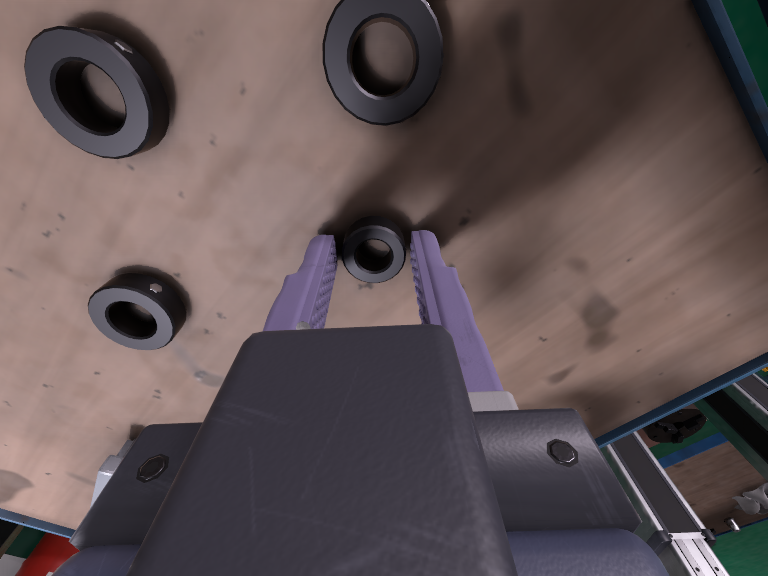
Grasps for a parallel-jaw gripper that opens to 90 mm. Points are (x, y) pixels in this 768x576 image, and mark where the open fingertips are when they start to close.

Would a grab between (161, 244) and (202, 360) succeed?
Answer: No

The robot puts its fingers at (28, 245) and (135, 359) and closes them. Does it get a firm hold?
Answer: No

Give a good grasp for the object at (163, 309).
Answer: [[84, 267], [196, 341]]

